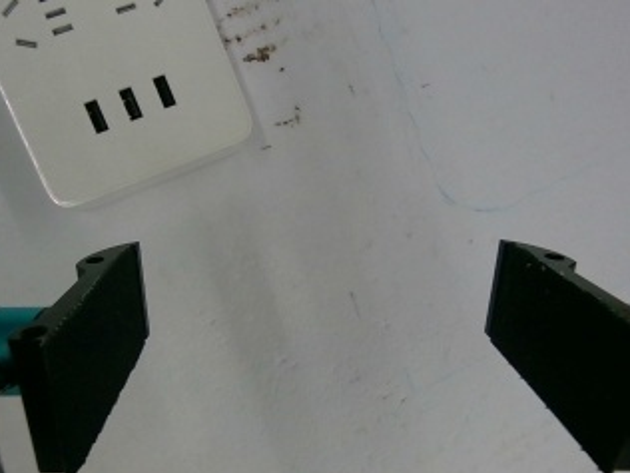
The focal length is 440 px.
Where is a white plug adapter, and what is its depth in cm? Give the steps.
Location: (114, 74)
Edges: (10, 109), (216, 28)
Span in the image = sqrt((216 - 10)**2 + (109 - 28)**2) = 221 px
Physical span ~ 8.4 cm
Distance from the camera = focal length * physical span / span in the image = 440 * 8.4 / 221 = 16.7 cm
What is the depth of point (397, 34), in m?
0.213
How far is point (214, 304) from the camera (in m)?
0.205
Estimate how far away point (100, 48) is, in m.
0.165
